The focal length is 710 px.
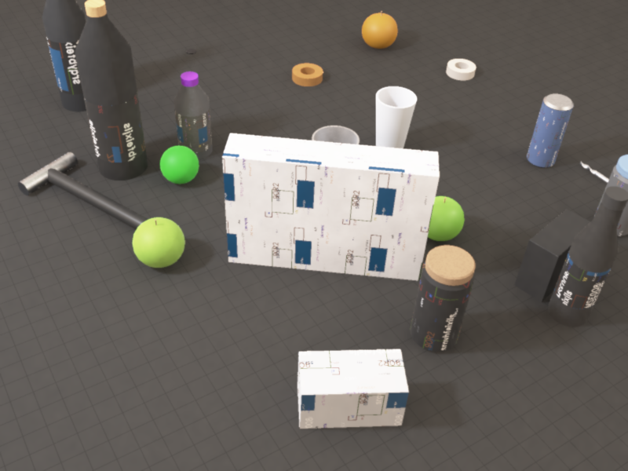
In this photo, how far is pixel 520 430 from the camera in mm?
925

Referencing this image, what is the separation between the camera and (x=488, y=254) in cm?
116.8

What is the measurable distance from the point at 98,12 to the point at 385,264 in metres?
0.59

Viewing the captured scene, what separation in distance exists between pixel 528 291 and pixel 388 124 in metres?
0.41

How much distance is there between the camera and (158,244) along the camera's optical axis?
106.8 centimetres

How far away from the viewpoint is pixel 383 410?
897 mm

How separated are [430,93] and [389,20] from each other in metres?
0.22

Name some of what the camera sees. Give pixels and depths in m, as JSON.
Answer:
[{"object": "box", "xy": [328, 206], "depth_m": 1.034}, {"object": "bottle", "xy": [588, 262], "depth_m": 0.975}, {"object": "hammer", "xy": [78, 189], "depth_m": 1.215}]

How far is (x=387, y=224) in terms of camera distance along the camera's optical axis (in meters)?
1.05

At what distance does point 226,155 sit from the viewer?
0.99m

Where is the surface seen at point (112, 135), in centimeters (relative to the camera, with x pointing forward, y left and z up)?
(120.8, 34.1, 17.0)

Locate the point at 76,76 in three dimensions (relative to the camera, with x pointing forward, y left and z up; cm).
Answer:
(138.0, 46.0, 30.8)

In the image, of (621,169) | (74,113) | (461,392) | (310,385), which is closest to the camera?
(310,385)

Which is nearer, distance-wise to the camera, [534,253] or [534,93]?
[534,253]

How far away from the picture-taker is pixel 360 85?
1548 millimetres

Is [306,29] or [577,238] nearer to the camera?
[577,238]

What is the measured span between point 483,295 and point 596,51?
910mm

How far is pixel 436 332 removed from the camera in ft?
3.21
